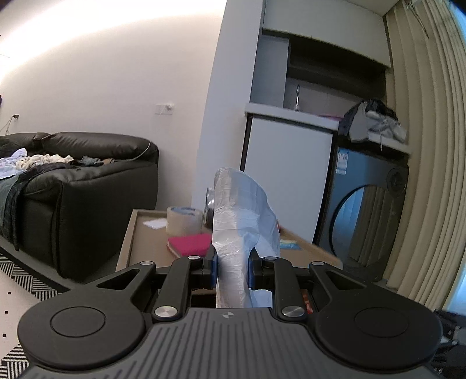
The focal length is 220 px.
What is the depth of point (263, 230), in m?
0.14
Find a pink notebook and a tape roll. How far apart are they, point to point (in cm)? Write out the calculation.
Pink notebook: at (190, 245), depth ≈ 40.7 cm
Tape roll: at (183, 220), depth ≈ 49.8 cm
Offset across the image ≈ 4.9 cm
Depth offset = 49.8 - 40.7 = 9.1 cm
Distance = sqrt(offset across the image^2 + depth offset^2) = sqrt(4.9^2 + 9.1^2) = 10.3 cm
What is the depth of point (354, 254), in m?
1.11
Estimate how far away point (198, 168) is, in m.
1.25
